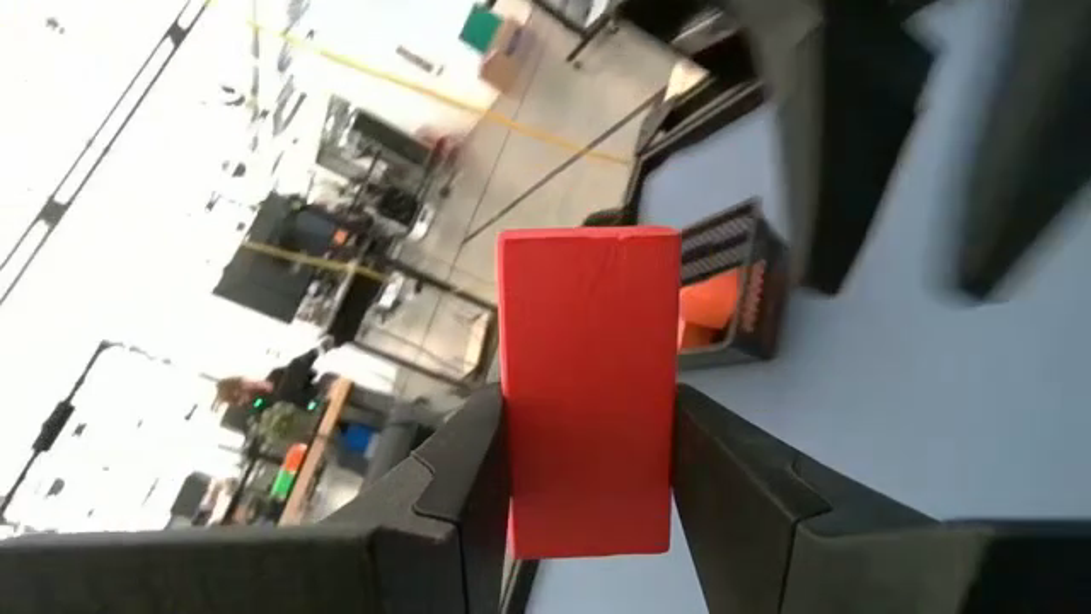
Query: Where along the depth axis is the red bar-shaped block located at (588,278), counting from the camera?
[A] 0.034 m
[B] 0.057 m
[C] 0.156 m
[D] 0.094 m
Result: [D] 0.094 m
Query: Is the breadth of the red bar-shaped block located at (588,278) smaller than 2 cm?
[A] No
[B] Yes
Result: [A] No
